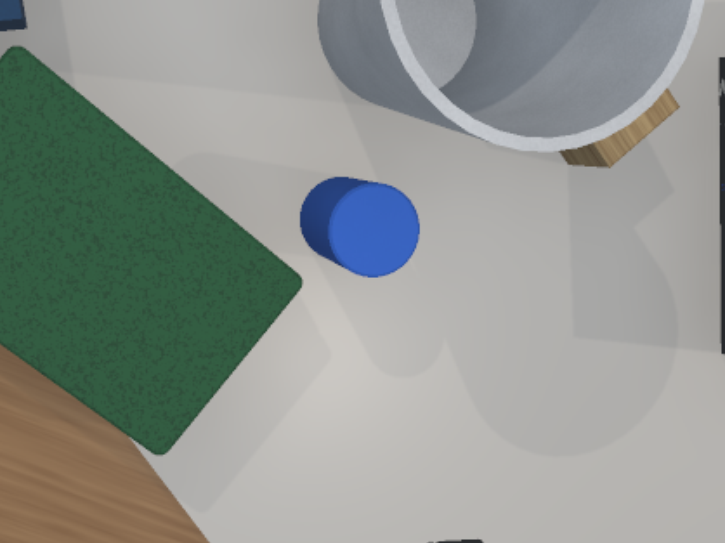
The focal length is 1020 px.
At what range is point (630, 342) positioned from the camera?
35.1cm

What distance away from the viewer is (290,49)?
0.307m

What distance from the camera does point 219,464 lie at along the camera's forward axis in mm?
318

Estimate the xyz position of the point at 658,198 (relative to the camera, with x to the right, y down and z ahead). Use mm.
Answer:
(100, -25, 347)

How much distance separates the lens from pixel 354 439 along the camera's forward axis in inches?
12.96

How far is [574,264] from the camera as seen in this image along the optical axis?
1.121 feet

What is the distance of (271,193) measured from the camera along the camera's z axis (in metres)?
0.311

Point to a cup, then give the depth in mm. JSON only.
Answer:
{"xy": [519, 4], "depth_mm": 292}

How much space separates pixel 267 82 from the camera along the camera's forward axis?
0.306 metres

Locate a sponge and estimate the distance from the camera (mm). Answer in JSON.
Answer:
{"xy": [80, 252], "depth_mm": 270}

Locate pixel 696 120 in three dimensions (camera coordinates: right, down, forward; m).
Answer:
(0.113, -0.051, 0.346)

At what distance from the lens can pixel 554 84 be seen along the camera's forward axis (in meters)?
0.262

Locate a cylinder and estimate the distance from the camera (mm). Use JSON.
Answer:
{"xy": [359, 226], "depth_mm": 279}
